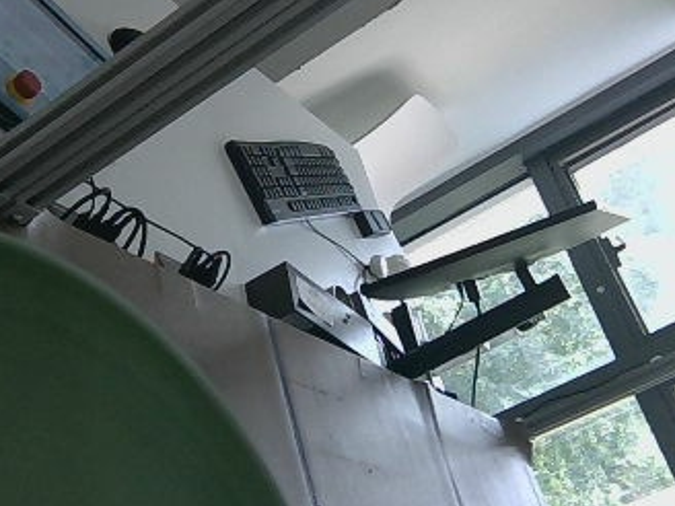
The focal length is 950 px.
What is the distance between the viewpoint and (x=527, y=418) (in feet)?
5.603

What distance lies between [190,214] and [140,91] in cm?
59.3

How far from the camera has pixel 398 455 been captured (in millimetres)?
1212

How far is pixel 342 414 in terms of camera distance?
112.5 centimetres

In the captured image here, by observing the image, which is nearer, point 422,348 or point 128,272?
point 128,272

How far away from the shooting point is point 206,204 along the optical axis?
1.309 m

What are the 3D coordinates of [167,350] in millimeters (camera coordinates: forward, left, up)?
(191, 34, -20)

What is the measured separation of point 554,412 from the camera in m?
1.674

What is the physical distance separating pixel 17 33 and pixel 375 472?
64.9 centimetres

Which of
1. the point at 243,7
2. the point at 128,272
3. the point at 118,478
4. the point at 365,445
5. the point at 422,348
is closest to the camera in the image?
the point at 118,478

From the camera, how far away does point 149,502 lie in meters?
0.193

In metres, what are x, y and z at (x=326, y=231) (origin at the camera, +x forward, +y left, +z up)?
(1.676, 0.020, 0.038)

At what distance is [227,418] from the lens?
187 mm

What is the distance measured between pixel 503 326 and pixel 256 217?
0.411m

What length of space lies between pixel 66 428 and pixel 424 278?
3.608 ft

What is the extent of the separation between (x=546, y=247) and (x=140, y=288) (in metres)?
0.651

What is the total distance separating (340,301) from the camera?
4.609ft

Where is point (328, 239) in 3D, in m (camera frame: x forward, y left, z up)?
(1.664, 0.017, 0.023)

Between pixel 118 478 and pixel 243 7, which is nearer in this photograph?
pixel 118 478

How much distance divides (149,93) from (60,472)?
50.2cm

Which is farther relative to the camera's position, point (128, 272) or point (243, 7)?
point (128, 272)

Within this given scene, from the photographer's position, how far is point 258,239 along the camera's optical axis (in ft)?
4.601

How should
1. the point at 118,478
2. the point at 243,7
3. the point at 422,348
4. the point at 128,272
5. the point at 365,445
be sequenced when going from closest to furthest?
the point at 118,478
the point at 243,7
the point at 128,272
the point at 365,445
the point at 422,348
